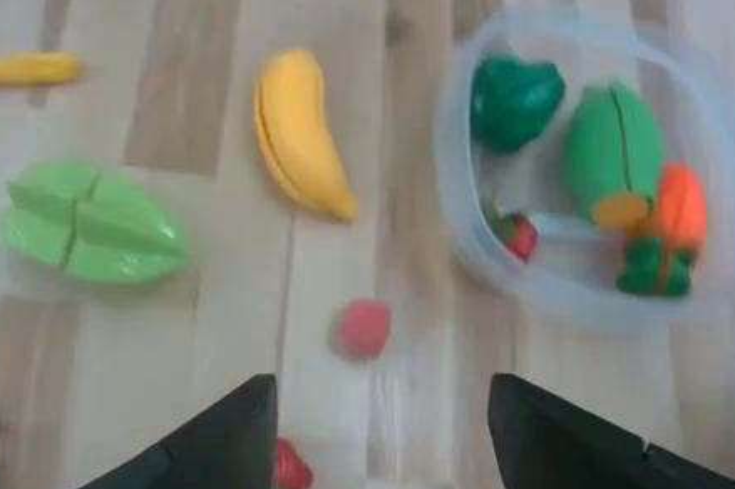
Is the gripper more to the left than the tiny red berry seen at column 518, row 236 is? Answer yes or no. Answer: yes
I need the offset from my fingertips to the orange carrot seen at column 680, row 210 along my own left/right, up/down and forward/back axes. No need to be exact. Answer: right 17 centimeters / up 0 centimeters / forward 18 centimeters
Given the gripper's current pointing direction, how far ahead of the fingertips is the tiny red berry seen at column 518, row 236? No need to be exact. Answer: 16 centimeters
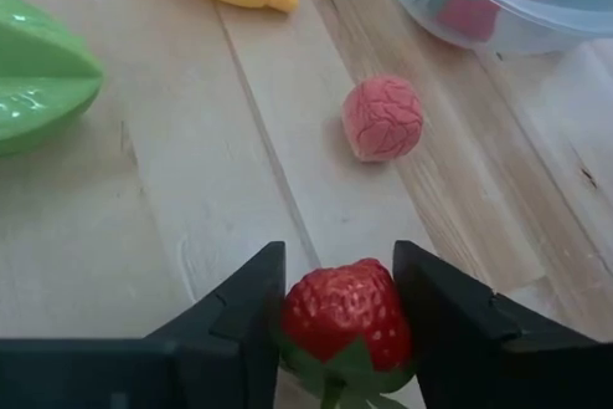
Is the gripper more to the left than the pink berry is? Answer yes or no. Answer: yes
Given the gripper's current pointing direction, how far ahead of the fingertips is the pink berry? No need to be exact. Answer: 3 centimeters
